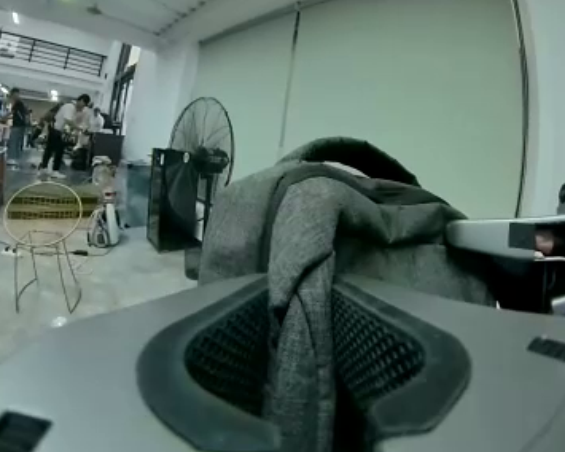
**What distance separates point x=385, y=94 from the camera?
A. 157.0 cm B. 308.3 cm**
A. 157.0 cm

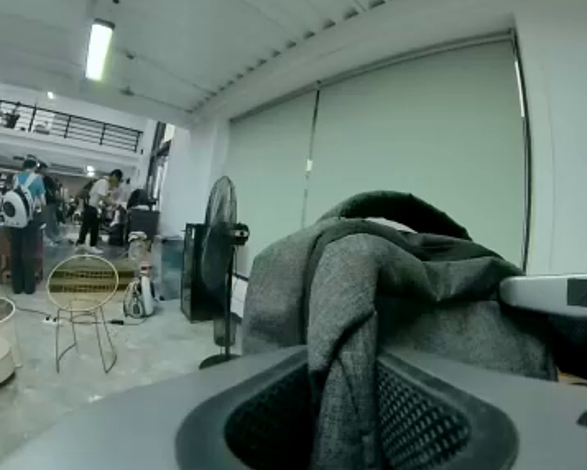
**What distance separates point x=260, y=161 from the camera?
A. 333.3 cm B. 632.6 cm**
A. 333.3 cm

